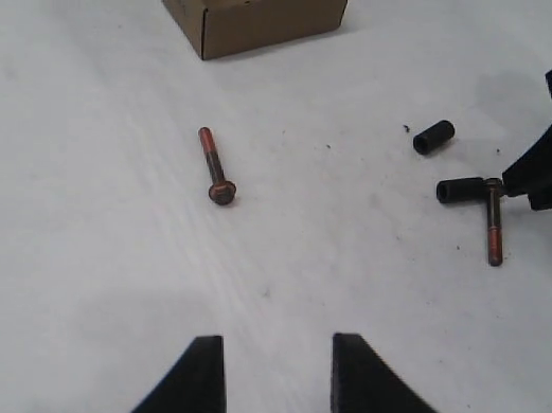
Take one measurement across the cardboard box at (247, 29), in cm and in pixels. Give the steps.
True size ≈ 14.5 cm
Edges: (182, 29), (333, 29)
Size in the image = 333 − 182 = 151 px
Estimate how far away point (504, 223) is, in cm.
40.7
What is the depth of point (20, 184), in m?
0.357
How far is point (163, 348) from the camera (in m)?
0.309
